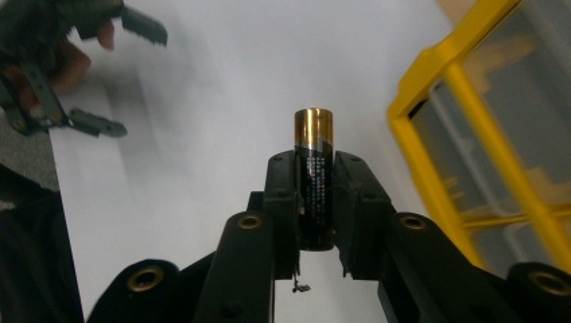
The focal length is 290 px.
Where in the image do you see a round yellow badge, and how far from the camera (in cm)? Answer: Not in the image
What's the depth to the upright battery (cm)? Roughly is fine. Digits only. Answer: 10
